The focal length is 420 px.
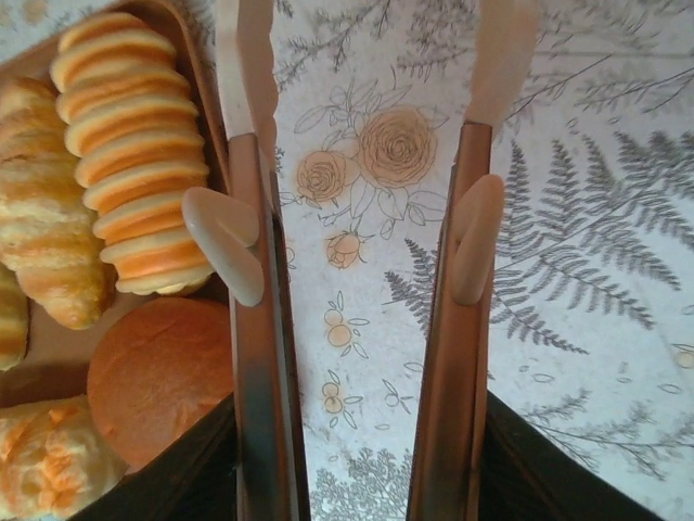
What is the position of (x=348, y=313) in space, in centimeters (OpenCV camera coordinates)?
(0.0, 2.5, 21.7)

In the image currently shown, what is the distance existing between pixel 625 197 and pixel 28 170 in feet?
0.93

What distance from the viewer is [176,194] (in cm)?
19.9

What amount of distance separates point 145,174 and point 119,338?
7.9cm

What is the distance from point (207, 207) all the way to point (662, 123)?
19.8 centimetres

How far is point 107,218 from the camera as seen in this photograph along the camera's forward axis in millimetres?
201

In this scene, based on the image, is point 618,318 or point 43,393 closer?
point 618,318

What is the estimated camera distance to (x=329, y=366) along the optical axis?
0.722 ft

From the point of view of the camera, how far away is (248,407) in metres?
0.08

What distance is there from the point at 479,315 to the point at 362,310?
14.1 centimetres

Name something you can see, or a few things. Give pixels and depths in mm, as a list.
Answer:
- ridged pastry (128, 152): 199 mm
- round bun (157, 375): 189 mm

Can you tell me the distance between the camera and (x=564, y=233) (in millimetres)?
190

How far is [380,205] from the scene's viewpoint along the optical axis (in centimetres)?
21.1

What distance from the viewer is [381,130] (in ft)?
0.69

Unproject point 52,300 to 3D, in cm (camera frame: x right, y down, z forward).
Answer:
(-15.9, 1.9, 22.5)

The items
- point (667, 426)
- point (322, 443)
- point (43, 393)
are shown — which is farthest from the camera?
point (43, 393)

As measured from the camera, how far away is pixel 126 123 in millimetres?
200

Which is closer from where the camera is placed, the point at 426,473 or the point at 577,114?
the point at 426,473
